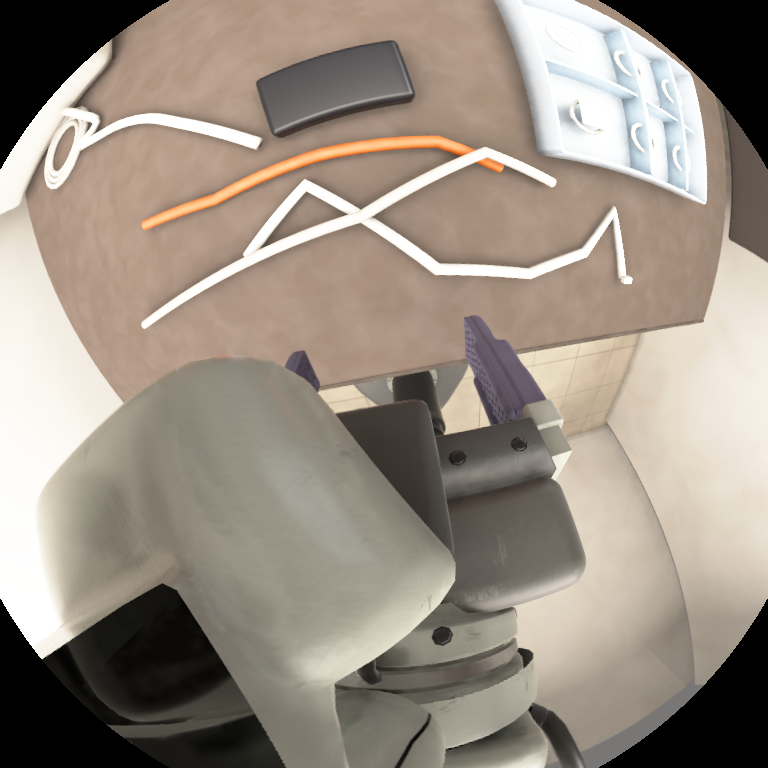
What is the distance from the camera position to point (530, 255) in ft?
0.966

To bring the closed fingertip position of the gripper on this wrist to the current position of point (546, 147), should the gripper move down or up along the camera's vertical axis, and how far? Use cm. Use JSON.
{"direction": "up", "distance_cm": 25.5}

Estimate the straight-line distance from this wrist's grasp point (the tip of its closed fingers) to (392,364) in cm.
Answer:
25.5

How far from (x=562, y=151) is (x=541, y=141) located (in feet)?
0.135

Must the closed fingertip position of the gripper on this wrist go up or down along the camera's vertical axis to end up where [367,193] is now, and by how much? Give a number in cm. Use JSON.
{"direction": "up", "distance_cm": 20.0}

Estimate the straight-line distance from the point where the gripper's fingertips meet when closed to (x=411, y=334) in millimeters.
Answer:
230

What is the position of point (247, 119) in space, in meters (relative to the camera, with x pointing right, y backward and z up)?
(-0.160, -0.168, 0.311)

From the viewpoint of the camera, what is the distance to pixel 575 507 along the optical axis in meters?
1.367

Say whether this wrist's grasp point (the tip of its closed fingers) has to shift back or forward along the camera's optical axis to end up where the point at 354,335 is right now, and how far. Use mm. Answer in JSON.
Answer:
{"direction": "forward", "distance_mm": 219}

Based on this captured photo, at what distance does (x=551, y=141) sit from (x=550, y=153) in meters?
0.018

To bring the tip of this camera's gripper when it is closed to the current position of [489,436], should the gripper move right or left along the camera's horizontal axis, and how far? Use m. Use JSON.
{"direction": "right", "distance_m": 0.028}

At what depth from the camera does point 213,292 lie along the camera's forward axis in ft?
1.036

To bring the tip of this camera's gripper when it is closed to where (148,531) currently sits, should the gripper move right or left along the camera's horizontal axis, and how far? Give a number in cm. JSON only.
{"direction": "left", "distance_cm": 2.0}

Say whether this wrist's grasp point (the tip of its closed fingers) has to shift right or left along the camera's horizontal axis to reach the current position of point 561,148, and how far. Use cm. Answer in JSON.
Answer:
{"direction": "right", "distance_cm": 19.0}

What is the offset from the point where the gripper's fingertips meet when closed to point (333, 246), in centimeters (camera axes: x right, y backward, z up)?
(-6.4, -13.5, 15.0)

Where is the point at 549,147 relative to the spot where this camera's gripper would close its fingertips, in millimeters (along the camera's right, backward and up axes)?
(187, -15, 251)

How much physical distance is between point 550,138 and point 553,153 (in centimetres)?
2.0

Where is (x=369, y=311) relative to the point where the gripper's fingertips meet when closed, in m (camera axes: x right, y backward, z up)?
(-0.021, -0.195, 0.080)

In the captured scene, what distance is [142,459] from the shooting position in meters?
0.016

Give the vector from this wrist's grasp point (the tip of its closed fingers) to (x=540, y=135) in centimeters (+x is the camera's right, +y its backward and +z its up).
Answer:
(18.3, -1.6, 27.5)
